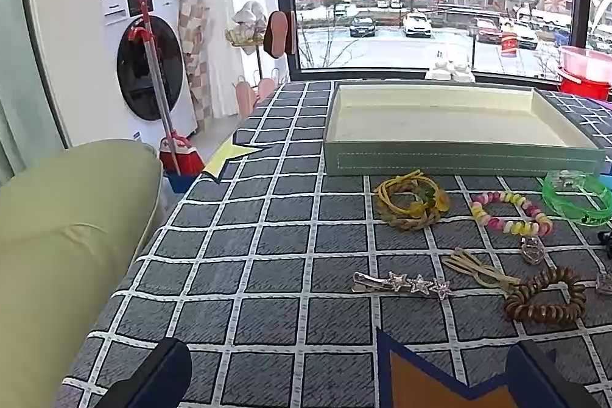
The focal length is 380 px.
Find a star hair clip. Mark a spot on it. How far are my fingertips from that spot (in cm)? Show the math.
Where the fingertips would meet: pixel (345, 331), depth ≈ 13.1 cm
Star hair clip: pixel (394, 282), depth ≈ 22.8 cm
Ahead = object depth - fingertip depth = 22.8 - 13.1 = 9.7 cm
Right of the fingertips ≈ 3.0 cm
Down from the fingertips ≈ -0.4 cm
Straight-line distance = √(ahead² + right² + down²) = √(9.7² + 3.0² + (-0.4)²) = 10.2 cm
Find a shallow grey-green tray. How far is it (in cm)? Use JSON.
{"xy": [384, 125], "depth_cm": 43.4}
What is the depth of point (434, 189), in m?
0.29
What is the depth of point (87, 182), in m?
0.52
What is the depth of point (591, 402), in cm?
6.8
